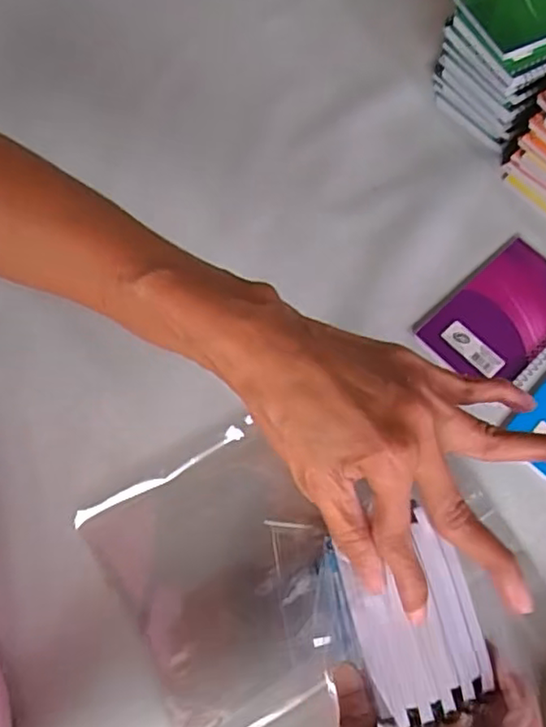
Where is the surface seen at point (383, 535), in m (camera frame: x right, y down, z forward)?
(0.048, 0.074, 0.277)

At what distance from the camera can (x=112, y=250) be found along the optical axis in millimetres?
285

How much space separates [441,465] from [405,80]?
17.86 inches

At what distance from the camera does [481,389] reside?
1.000 ft

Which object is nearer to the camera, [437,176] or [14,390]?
[14,390]

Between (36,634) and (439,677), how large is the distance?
0.888 ft

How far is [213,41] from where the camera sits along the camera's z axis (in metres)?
0.708

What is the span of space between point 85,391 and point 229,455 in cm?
12.0

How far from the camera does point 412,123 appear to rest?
573 mm

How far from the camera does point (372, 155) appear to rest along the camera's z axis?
1.832 ft

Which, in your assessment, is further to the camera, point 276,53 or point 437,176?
point 276,53

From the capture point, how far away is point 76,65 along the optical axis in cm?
73.8

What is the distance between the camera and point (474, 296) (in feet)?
1.660

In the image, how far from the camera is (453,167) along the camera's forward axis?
0.560 meters

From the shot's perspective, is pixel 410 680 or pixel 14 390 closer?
pixel 410 680

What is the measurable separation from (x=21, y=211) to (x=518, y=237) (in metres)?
0.406

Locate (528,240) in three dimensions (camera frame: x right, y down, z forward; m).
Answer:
(0.220, -0.106, 0.531)

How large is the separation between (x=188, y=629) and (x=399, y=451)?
9.96 inches

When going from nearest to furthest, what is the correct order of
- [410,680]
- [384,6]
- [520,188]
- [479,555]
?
[479,555], [410,680], [520,188], [384,6]

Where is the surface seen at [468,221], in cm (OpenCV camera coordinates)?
(17.0, -12.4, 53.9)

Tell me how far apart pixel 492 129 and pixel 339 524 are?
0.432 m

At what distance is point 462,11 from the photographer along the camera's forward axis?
0.514 m

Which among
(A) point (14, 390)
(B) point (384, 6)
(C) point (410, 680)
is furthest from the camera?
(B) point (384, 6)
